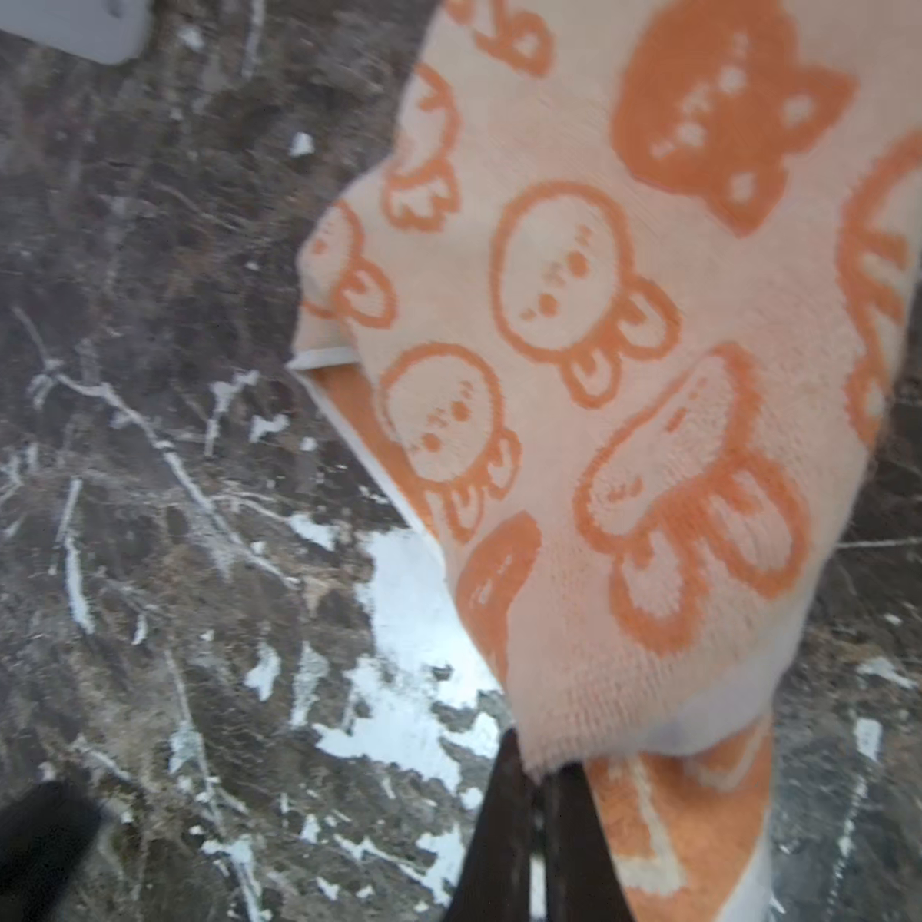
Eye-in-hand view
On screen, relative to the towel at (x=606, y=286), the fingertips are lower.
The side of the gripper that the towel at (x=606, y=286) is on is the right.
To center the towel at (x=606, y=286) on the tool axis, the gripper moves 2.3 centimeters to the right and 6.3 centimeters up.
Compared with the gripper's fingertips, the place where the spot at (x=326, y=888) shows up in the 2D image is lower.
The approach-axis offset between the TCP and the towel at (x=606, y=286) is 9.2 centimeters.
